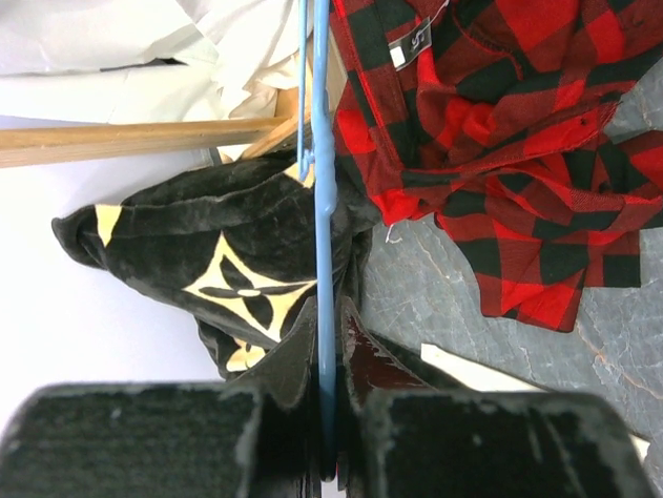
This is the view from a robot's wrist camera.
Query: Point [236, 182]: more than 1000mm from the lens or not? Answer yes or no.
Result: no
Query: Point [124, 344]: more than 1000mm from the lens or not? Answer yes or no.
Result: no
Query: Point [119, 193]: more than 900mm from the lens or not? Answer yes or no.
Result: no
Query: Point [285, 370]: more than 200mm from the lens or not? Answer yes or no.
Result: no
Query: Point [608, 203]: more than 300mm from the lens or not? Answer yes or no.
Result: no
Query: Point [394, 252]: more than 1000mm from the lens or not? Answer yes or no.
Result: no
